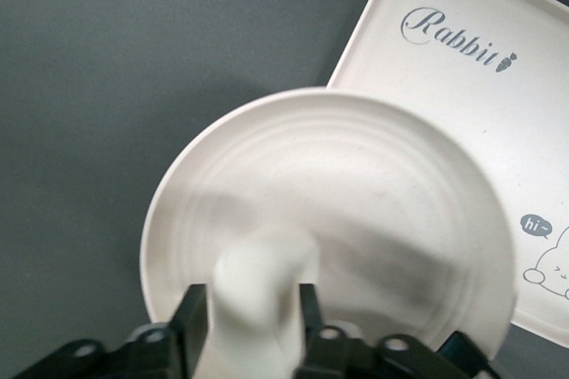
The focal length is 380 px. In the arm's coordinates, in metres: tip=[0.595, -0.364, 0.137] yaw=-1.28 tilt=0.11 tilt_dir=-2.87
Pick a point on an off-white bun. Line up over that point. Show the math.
Off-white bun: pixel (259, 272)
Where the gripper would land: (255, 301)
Error right in the picture ≈ 0.002 m
Error up in the picture ≈ 0.008 m
Picture right, in the arm's axes = (cos(yaw), sin(yaw)) = (cos(-1.28), sin(-1.28)) = (0.287, -0.958)
Picture up, in the arm's axes = (-sin(yaw), cos(yaw)) = (0.958, 0.287)
Move = error right · picture right + error up · picture up = 0.002 · (0.287, -0.958) + 0.008 · (0.958, 0.287) = (0.008, 0.000) m
Target = tip + move = (0.595, -0.364) + (0.008, 0.000) = (0.603, -0.364) m
Length of the move = √(0.008² + 0.000²) = 0.008 m
Lined up to begin with (within 0.02 m)? 0.008 < 0.02, so yes
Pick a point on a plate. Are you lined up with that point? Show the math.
Plate: pixel (372, 193)
Where the gripper would land: (255, 301)
Error right in the picture ≈ 0.066 m
Error up in the picture ≈ 0.040 m
Picture right, in the arm's axes = (cos(yaw), sin(yaw)) = (cos(-1.28), sin(-1.28)) = (0.287, -0.958)
Picture up, in the arm's axes = (-sin(yaw), cos(yaw)) = (0.958, 0.287)
Move = error right · picture right + error up · picture up = 0.066 · (0.287, -0.958) + 0.040 · (0.958, 0.287) = (0.057, -0.052) m
Target = tip + move = (0.595, -0.364) + (0.057, -0.052) = (0.652, -0.416) m
Length of the move = √(0.057² + (-0.052)²) = 0.077 m
Lined up (within 0.02 m)? 0.077 ≥ 0.02, so no
